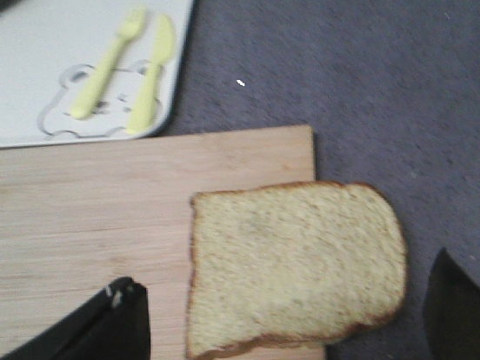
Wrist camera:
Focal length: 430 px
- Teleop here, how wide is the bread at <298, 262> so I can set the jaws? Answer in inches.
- 5.6 in
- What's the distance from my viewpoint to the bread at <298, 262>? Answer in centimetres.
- 28.2 cm
